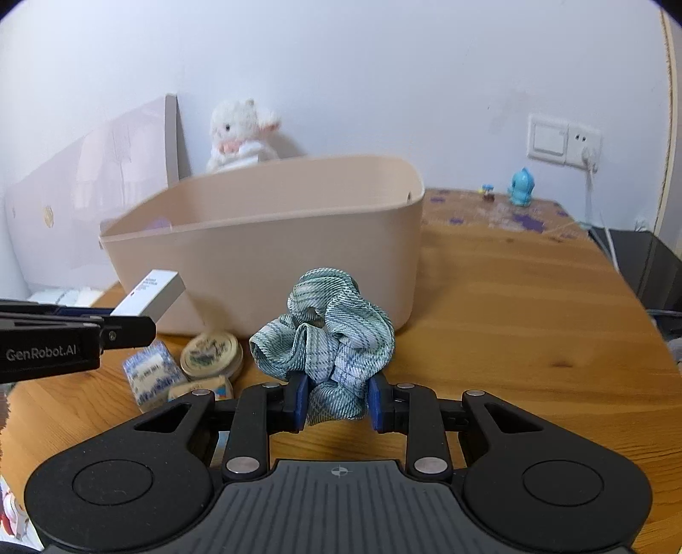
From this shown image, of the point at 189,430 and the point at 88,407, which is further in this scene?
the point at 88,407

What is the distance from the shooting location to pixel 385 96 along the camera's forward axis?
20.45 inches

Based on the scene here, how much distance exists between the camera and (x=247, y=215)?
1.303 feet

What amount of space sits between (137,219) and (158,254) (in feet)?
0.420

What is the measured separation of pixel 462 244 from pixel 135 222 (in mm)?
403

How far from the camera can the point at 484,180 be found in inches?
22.30

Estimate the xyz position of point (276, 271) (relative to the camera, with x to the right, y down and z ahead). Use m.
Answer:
(-0.043, -0.020, 0.217)

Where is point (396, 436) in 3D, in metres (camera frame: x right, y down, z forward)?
(0.038, 0.090, 0.193)

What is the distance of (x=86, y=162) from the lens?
680 millimetres

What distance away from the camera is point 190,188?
0.373 metres

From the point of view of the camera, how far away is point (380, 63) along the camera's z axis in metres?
0.480

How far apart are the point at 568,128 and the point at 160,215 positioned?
0.724 metres

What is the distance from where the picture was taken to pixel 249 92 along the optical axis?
56.4 cm

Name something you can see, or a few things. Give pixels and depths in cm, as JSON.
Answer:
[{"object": "bin", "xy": [264, 252], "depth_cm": 20.7}, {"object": "wooden table", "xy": [533, 320], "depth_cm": 26.6}, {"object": "blue figurine", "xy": [522, 188], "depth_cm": 49.3}, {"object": "blue-patterned packet", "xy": [149, 375], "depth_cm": 22.0}, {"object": "round tin", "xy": [211, 354], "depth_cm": 23.9}, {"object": "green plaid scrunchie", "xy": [328, 333], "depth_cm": 12.9}]

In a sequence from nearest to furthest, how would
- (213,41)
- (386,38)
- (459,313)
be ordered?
(459,313)
(386,38)
(213,41)

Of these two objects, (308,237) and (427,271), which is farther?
(427,271)

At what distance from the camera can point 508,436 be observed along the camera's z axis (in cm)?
6.3

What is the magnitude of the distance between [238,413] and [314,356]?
49mm
